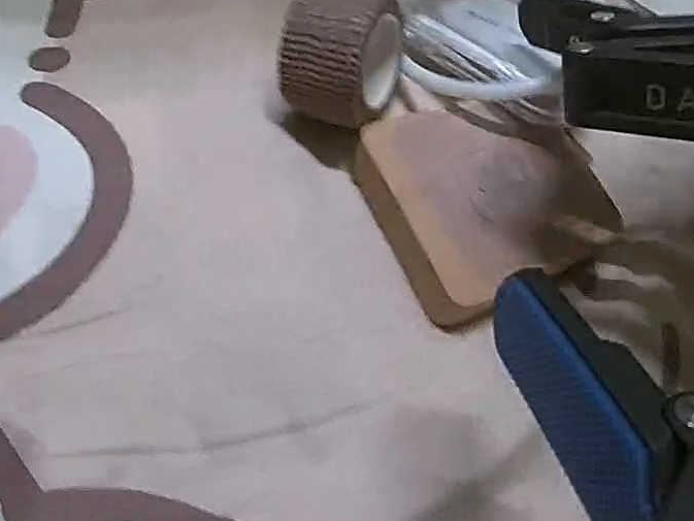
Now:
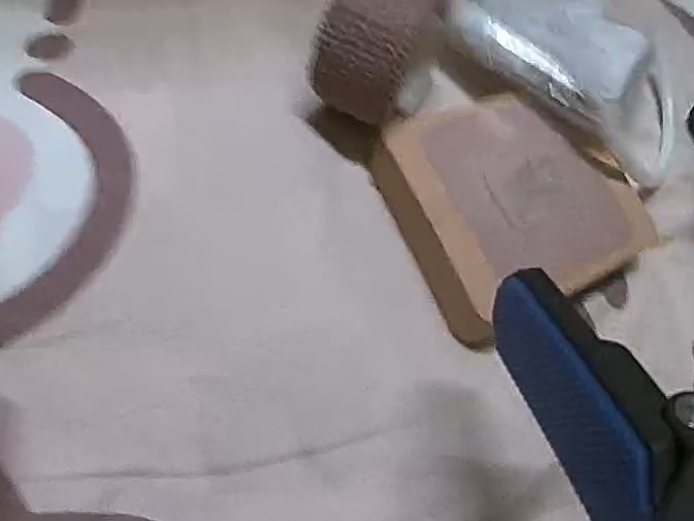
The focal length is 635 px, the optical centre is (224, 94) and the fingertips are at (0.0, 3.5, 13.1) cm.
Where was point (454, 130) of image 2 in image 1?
[424, 130]
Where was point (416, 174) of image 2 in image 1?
[391, 172]
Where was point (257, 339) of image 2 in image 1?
[245, 324]
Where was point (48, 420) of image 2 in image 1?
[56, 403]
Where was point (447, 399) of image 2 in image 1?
[423, 379]
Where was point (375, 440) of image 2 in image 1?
[357, 415]
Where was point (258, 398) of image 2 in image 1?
[248, 378]
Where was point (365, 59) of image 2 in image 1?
[335, 65]
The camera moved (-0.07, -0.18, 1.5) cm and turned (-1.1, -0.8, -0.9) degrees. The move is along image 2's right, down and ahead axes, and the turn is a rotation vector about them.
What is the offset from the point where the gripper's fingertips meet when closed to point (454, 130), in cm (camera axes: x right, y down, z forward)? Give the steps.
Same point in image 1: (424, 130)
Lens distortion: too large to triangulate
Depth by eye ≈ 16.9 cm
Right of the camera ≈ 6.4 cm
Down from the camera ≈ 1.0 cm
From the fingertips = (right, down, depth) - fingertips = (6.4, 1.0, 16.9) - (0.0, 3.5, 13.1) = (6.4, -2.5, 3.8) cm
Is that point where the fingertips would close? no
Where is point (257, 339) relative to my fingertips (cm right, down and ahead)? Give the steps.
Same point in image 1: (245, 324)
Lens distortion: too large to triangulate
Depth by eye ≈ 14.6 cm
Right of the camera ≈ 0.8 cm
Down from the camera ≈ 5.9 cm
From the fingertips = (right, down, depth) - fingertips = (0.8, 5.9, 14.6) - (0.0, 3.5, 13.1) = (0.8, 2.4, 1.5) cm
Is that point where the fingertips would close? no
